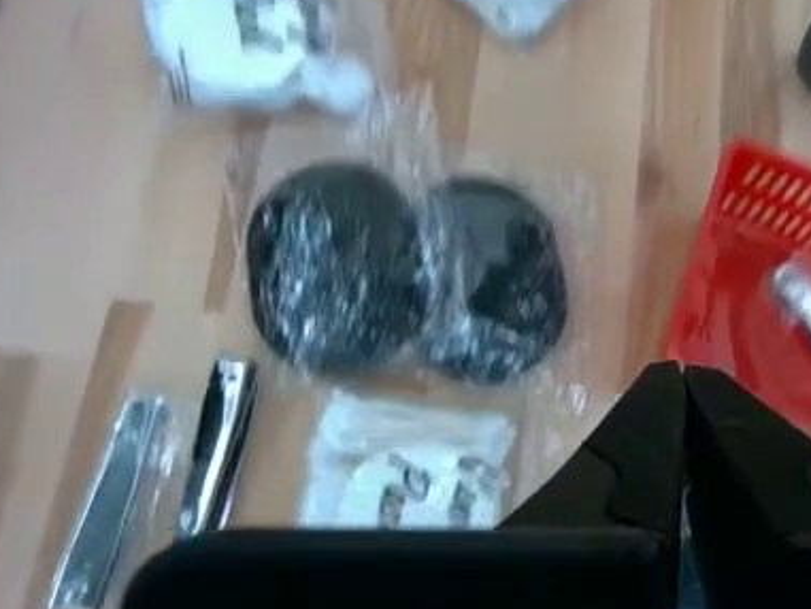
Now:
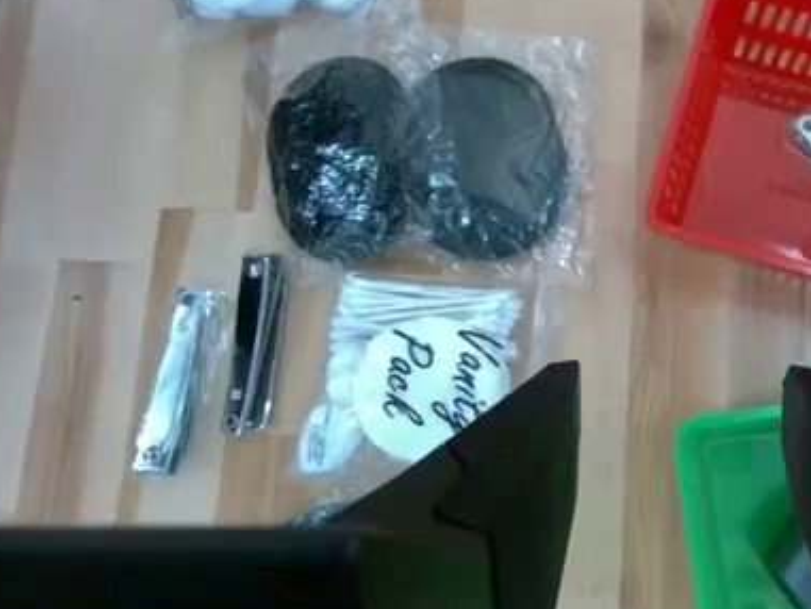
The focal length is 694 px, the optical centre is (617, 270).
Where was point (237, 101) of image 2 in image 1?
[216, 192]
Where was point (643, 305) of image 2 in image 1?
hidden
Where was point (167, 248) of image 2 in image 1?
[115, 345]
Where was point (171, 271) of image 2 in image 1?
[115, 372]
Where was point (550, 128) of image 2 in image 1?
[552, 256]
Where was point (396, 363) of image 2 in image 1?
[390, 490]
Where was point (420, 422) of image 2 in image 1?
hidden
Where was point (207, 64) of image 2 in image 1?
[186, 149]
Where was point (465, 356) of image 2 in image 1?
[462, 485]
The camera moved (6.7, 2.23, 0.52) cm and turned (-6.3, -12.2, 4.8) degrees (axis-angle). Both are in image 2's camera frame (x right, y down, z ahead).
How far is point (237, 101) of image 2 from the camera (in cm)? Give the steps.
Same point in image 1: (216, 192)
Lens distortion: small
With the camera's turn undone = (216, 192) rotated by (6.3, 12.2, -4.8) degrees = (382, 150)
Parallax in x = 382 - 237 = 145 px
Pixels from centre = 382 - 617 = -235 px
Depth = (focal length * move right - pixels from centre * move ahead) / parallax = (694 * 6.7 - (-235) * 0.52) / 145 = (4649.8 - (-122.2)) / 145 = 4772 / 145 = 32.9 cm
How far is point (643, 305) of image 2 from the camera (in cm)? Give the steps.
Same point in image 1: hidden, so can't triangulate
Depth ~ 31.0 cm
